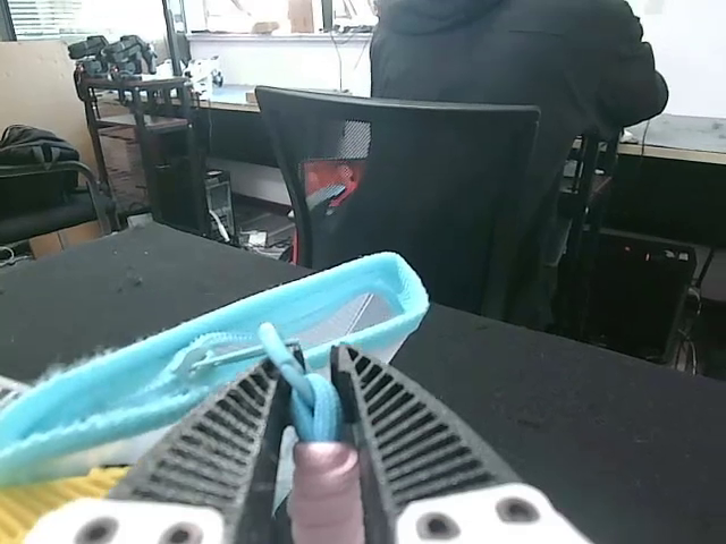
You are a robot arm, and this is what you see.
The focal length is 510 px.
* **measured depth of the point at (244, 193):** 9 feet
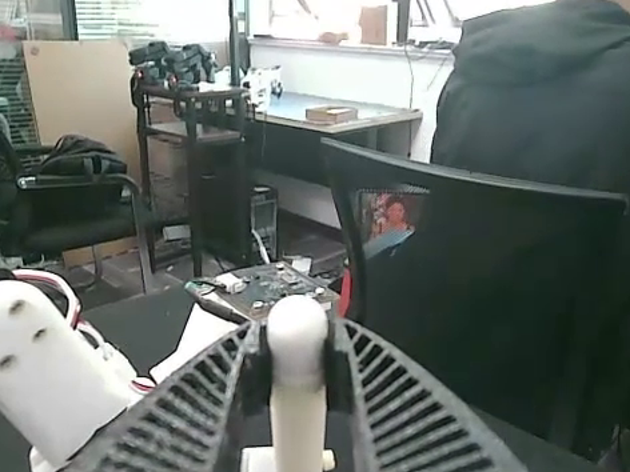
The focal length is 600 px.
* **measured depth of the point at (79, 268):** 8 feet
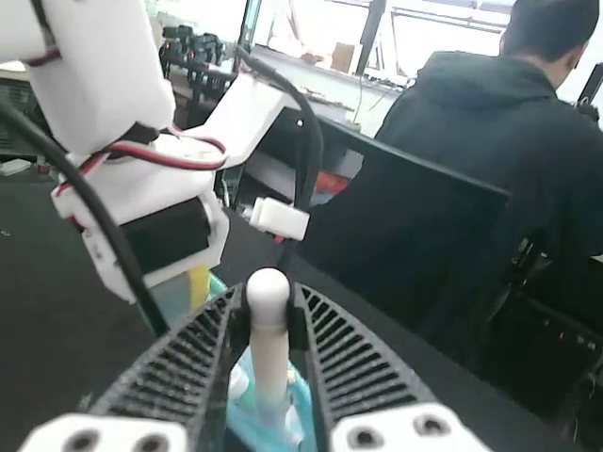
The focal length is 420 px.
* **measured depth of the point at (353, 301):** 2 feet
